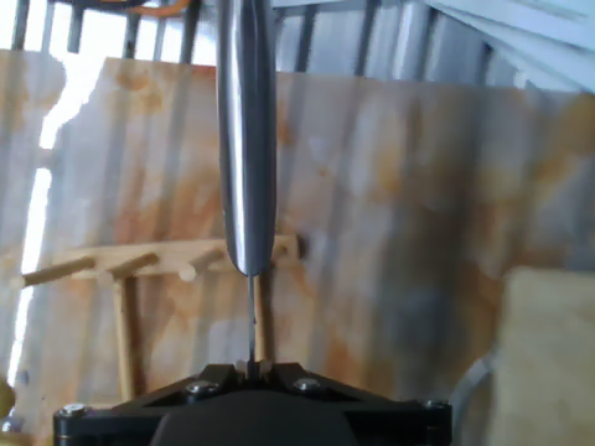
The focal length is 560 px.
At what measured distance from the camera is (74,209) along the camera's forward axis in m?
0.407

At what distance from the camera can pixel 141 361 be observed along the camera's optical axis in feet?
1.363

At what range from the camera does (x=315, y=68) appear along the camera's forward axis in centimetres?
39.5

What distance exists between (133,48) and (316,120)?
14.2 cm

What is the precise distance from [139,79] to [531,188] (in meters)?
0.286

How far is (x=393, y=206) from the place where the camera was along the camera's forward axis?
402 millimetres

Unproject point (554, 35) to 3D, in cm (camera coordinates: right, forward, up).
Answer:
(17.0, 38.2, 12.4)

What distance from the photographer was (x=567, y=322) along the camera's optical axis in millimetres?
389

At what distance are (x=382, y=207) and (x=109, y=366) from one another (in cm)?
23.5

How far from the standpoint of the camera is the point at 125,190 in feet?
1.329

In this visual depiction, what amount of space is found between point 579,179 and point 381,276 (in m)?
0.150

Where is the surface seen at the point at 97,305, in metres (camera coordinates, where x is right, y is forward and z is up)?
(-0.150, 0.413, -0.062)

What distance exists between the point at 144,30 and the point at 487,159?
10.18 inches

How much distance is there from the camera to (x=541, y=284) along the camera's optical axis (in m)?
0.388

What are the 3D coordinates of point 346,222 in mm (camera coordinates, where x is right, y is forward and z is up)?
(35, 404, 0)

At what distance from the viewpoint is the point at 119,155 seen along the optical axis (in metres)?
0.403

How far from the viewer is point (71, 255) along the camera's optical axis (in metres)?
0.410

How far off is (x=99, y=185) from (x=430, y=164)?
0.239m
